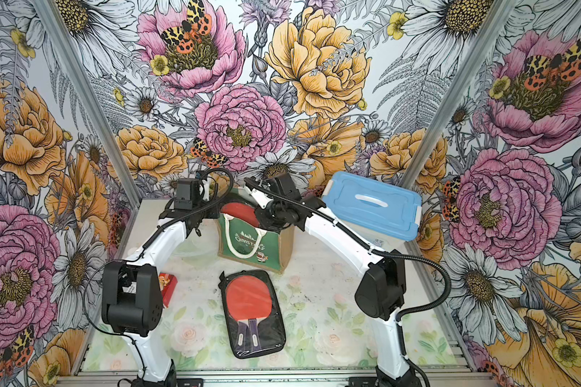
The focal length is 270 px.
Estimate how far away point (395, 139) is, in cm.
105.7
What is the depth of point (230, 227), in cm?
89.8
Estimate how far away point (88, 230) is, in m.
0.926
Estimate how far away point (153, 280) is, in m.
0.498
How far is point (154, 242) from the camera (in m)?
0.578
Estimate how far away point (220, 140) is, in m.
1.062
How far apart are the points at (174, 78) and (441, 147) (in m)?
0.958
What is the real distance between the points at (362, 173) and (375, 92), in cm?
35.3
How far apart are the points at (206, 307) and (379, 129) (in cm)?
90.0
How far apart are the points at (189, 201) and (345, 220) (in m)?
0.535
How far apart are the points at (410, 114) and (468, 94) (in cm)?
16.7
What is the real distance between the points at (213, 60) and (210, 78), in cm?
5.4
